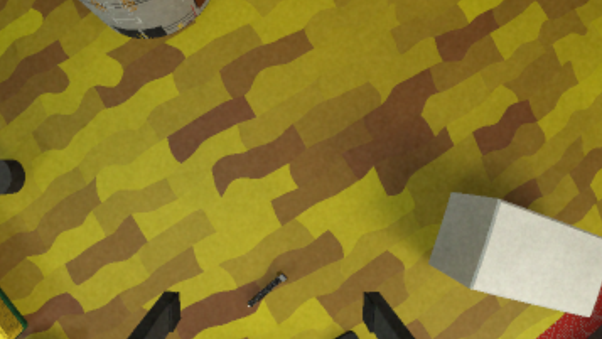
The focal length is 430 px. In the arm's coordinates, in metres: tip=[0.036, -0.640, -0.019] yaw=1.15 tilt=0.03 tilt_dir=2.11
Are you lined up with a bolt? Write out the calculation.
Bolt: at (268, 289)
Spot straight below the gripper: (269, 267)
Offset right in the picture ≈ 0.000 m
Offset up in the picture ≈ -0.011 m
Picture right, in the arm's axes = (cos(yaw), sin(yaw)) = (cos(1.15), sin(1.15)) = (0.408, 0.913)
Picture up, in the arm's axes = (-sin(yaw), cos(yaw)) = (-0.913, 0.408)
Move = offset right · picture right + offset up · picture up = 0.000 · (0.408, 0.913) + (-0.011) · (-0.913, 0.408) = (0.010, -0.004) m
Target = tip + move = (0.036, -0.640) + (0.010, -0.004) = (0.046, -0.644) m
Distance to move = √(0.010² + (-0.004)²) = 0.011 m
Lined up (within 0.02 m)? 0.011 < 0.02, so yes
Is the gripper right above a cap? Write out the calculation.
Cap: at (4, 176)
Spot straight below the gripper: (269, 267)
Offset right in the picture ≈ -0.148 m
Offset up in the picture ≈ 0.050 m
Picture right, in the arm's axes = (cos(yaw), sin(yaw)) = (cos(1.15), sin(1.15)) = (0.408, 0.913)
Picture up, in the arm's axes = (-sin(yaw), cos(yaw)) = (-0.913, 0.408)
Move = offset right · picture right + offset up · picture up = -0.148 · (0.408, 0.913) + 0.050 · (-0.913, 0.408) = (-0.106, -0.115) m
Target = tip + move = (0.036, -0.640) + (-0.106, -0.115) = (-0.070, -0.755) m
Distance to move = √((-0.106)² + (-0.115)²) = 0.156 m
Lined up (within 0.02 m)? 0.156 ≥ 0.02, so no
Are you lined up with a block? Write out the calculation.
Block: at (520, 253)
Spot straight below the gripper: (269, 267)
Offset right in the picture ≈ 0.115 m
Offset up in the picture ≈ 0.014 m
Picture right, in the arm's axes = (cos(yaw), sin(yaw)) = (cos(1.15), sin(1.15)) = (0.408, 0.913)
Picture up, in the arm's axes = (-sin(yaw), cos(yaw)) = (-0.913, 0.408)
Move = offset right · picture right + offset up · picture up = 0.115 · (0.408, 0.913) + 0.014 · (-0.913, 0.408) = (0.034, 0.111) m
Target = tip + move = (0.036, -0.640) + (0.034, 0.111) = (0.070, -0.529) m
Distance to move = √(0.034² + 0.111²) = 0.116 m
Lined up (within 0.02 m)? 0.116 ≥ 0.02, so no
